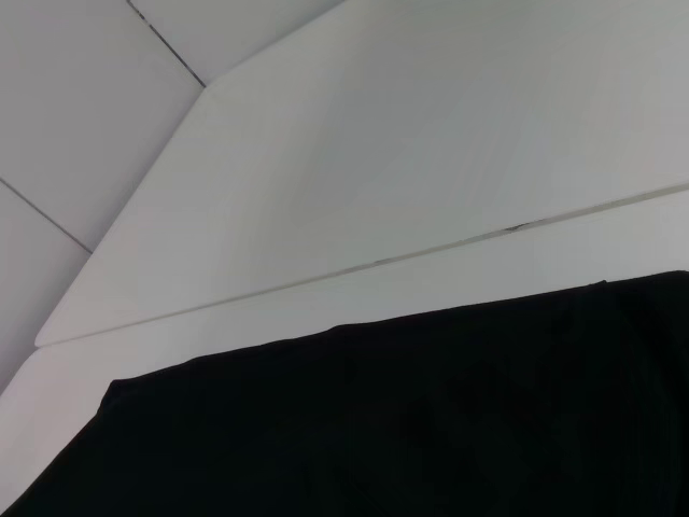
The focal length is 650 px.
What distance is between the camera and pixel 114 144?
3.465ft

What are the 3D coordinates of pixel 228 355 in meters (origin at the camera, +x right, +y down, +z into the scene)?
(-0.102, 0.080, 0.547)

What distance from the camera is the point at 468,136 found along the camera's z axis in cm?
54.7

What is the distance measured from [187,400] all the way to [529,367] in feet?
0.990

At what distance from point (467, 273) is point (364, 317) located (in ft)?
0.277

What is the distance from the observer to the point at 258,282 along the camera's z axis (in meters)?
0.604

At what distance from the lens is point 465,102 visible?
1.929 feet

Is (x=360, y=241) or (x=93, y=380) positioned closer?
(x=360, y=241)

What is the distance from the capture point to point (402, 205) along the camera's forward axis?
1.770ft

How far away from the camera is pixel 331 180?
0.651 m

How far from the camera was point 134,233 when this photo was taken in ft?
3.005

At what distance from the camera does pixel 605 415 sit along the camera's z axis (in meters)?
0.303

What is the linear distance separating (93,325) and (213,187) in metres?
0.223

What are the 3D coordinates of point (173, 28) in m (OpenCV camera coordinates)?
(-0.303, -0.397, 1.124)

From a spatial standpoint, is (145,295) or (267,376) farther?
(145,295)

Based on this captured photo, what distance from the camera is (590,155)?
0.437m

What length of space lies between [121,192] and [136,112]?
0.142 m

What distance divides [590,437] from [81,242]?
871mm

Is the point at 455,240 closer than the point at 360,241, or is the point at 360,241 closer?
the point at 455,240

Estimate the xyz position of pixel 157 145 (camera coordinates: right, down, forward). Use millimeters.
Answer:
(-329, -196, 1118)

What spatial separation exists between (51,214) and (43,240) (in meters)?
0.040

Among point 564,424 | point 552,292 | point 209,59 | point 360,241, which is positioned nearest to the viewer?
point 564,424

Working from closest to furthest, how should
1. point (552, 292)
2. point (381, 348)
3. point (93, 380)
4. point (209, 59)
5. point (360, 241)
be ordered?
point (552, 292) → point (381, 348) → point (360, 241) → point (93, 380) → point (209, 59)
